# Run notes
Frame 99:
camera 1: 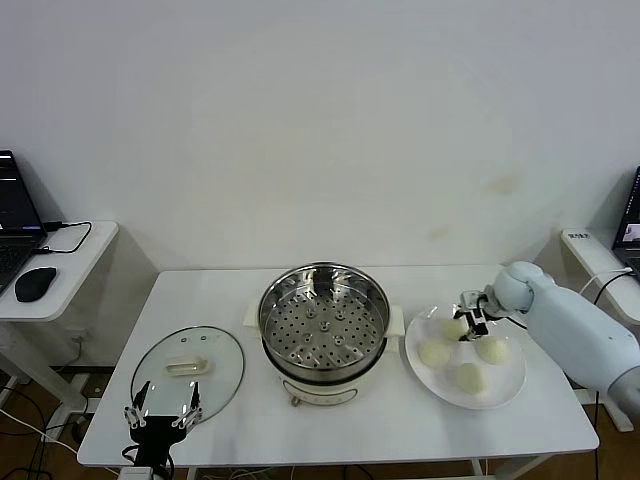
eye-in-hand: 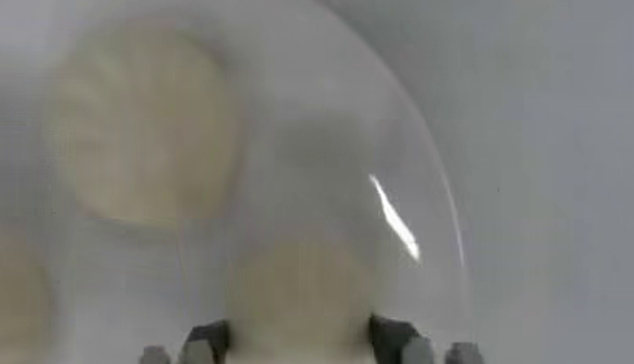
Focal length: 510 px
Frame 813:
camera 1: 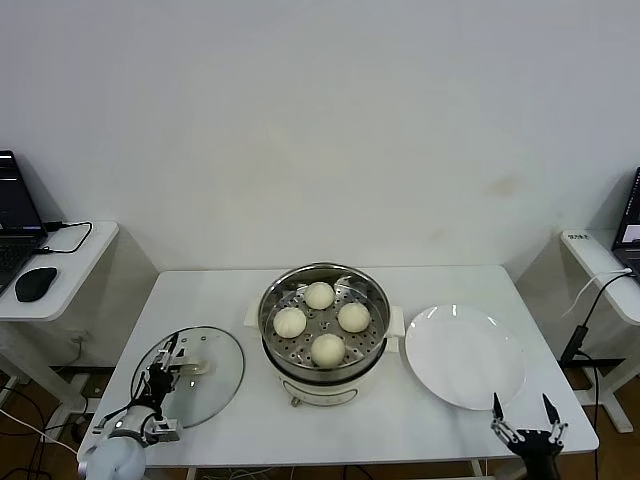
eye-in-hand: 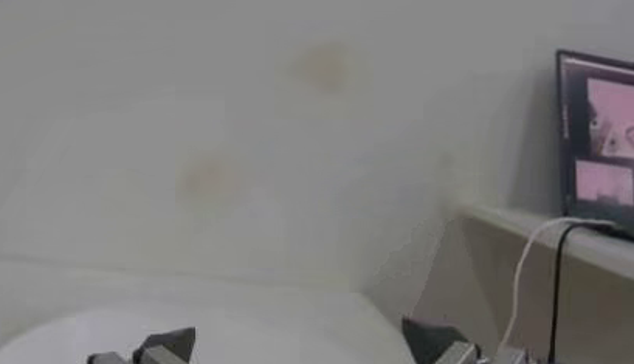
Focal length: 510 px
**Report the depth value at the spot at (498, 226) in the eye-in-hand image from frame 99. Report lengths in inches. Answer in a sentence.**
Its depth is about 11.8 inches.

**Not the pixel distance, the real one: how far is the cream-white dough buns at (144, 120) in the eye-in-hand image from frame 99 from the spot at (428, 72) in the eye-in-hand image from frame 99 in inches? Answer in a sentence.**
They're about 6.1 inches apart.

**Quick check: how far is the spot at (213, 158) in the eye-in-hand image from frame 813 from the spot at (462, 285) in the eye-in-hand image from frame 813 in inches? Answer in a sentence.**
It's about 18.2 inches.

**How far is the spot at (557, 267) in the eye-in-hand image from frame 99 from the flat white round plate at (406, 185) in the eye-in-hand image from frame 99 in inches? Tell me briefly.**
approx 5.1 inches

